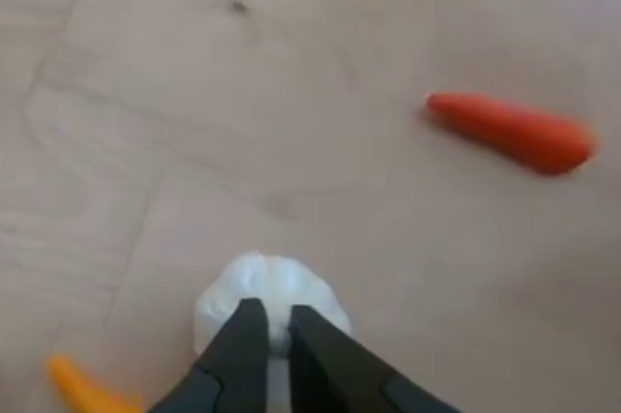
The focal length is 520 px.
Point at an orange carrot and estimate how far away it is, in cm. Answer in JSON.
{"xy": [542, 139], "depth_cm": 15.8}
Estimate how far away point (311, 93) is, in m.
0.163
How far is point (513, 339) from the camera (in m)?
0.156
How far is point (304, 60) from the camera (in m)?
0.165
